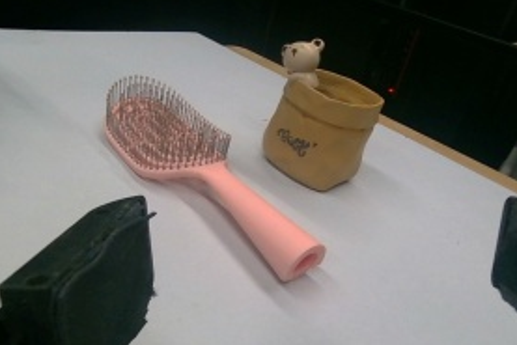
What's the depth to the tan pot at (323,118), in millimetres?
about 299 millimetres
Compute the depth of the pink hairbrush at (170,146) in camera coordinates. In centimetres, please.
about 30.0 centimetres
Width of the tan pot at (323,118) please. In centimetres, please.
about 7.6 centimetres
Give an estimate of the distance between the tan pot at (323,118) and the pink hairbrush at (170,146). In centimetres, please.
about 11.5 centimetres
